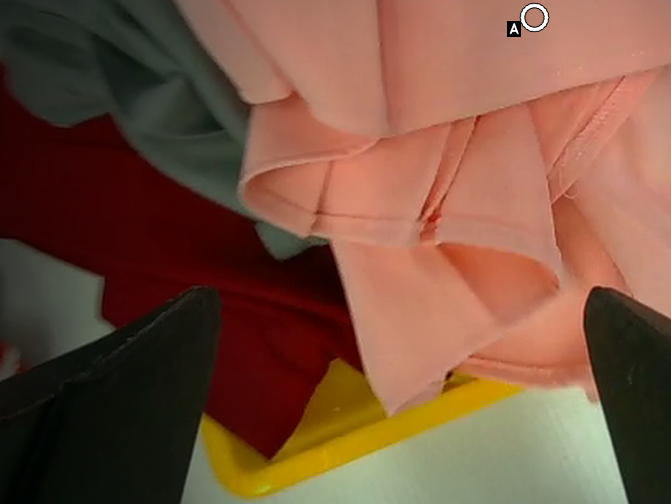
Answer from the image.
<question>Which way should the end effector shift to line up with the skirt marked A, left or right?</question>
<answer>right</answer>
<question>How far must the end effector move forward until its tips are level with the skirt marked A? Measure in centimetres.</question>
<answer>9.6</answer>
